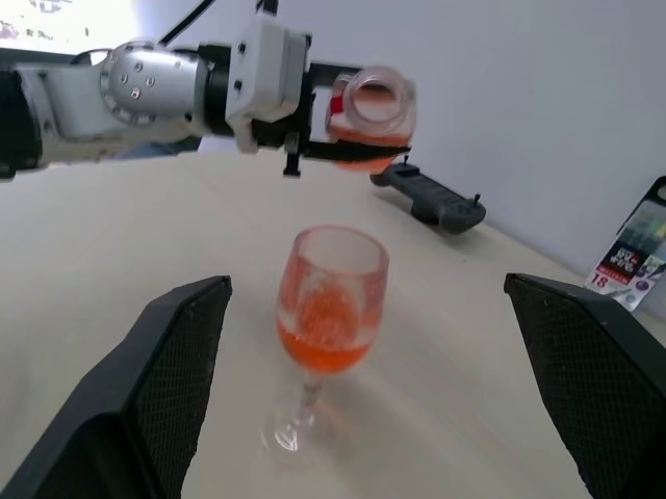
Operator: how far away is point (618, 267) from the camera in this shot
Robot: Point (618, 267) sits about 0.536 metres away.
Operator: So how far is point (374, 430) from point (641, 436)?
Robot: I'd say 0.302 metres.
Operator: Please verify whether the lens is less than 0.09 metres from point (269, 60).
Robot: Nope
